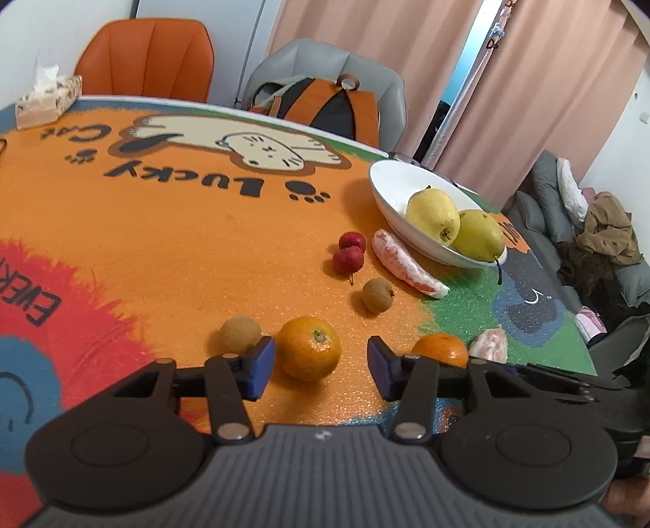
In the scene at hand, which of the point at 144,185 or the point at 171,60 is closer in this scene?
the point at 144,185

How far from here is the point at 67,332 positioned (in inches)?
5.52

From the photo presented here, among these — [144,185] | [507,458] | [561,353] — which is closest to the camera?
[507,458]

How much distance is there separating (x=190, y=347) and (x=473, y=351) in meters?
0.222

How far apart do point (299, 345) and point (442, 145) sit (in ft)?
5.736

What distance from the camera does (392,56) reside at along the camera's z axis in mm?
1229

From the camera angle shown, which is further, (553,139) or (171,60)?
(553,139)

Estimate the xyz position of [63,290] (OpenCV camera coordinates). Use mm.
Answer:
(-185, 14, 157)

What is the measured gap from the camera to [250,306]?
209mm

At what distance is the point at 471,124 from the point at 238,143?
1.604 meters

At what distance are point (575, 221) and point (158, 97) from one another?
246.0 cm

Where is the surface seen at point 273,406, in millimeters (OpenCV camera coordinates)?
(-29, 80, 164)

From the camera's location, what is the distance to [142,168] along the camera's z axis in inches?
10.93

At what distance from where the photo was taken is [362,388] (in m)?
0.192

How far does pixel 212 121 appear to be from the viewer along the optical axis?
41.6cm

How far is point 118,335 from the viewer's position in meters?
0.156

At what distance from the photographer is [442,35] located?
3.706 ft

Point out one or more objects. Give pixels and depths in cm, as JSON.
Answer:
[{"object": "green stem stub", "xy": [318, 335], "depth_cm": 16.9}]
